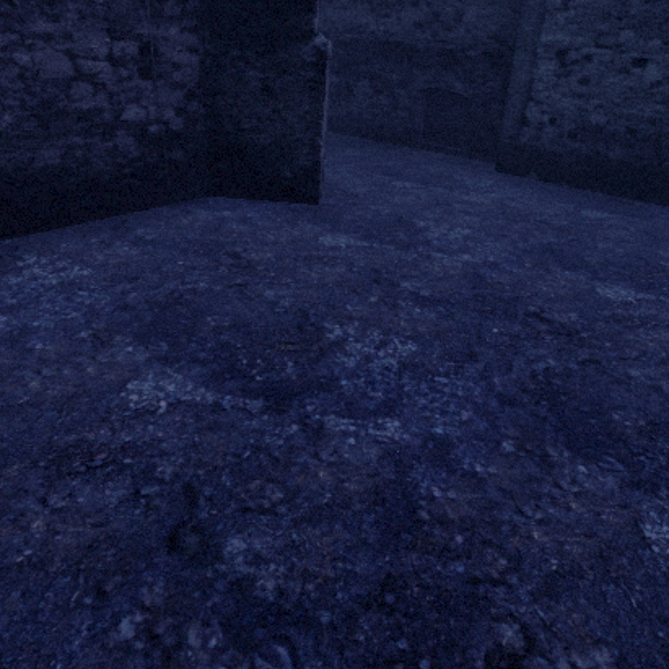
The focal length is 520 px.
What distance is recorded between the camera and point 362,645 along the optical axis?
7.78 feet

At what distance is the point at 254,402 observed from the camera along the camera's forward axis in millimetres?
3708

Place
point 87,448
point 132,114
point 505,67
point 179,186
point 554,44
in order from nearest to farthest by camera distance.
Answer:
point 87,448 < point 132,114 < point 179,186 < point 554,44 < point 505,67

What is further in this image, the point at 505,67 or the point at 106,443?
the point at 505,67

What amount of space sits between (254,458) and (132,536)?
731mm

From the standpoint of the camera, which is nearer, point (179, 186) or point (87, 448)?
point (87, 448)

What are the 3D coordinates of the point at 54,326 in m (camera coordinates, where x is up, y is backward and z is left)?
(0.10, -4.48, 2.23)

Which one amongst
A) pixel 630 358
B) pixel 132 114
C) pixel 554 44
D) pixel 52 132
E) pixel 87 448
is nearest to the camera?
pixel 87 448

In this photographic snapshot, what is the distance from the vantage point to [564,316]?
4952 mm

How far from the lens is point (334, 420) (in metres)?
3.57

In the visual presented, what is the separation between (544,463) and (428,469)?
742 millimetres

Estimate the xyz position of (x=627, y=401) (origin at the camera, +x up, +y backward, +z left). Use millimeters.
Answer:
(-490, -3825, -2214)

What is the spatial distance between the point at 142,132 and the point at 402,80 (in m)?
7.49

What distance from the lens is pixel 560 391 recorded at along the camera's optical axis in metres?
3.91

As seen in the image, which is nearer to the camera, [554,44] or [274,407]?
[274,407]

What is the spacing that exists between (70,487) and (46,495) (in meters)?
0.11

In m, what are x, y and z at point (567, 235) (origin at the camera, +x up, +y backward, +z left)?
(1.45, -7.13, -3.38)

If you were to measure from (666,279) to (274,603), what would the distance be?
225 inches

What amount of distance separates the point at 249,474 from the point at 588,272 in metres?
4.74

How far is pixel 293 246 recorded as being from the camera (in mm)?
6236

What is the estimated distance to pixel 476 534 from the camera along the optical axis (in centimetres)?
283

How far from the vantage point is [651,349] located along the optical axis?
4.48 meters

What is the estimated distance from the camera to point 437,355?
4.28 meters
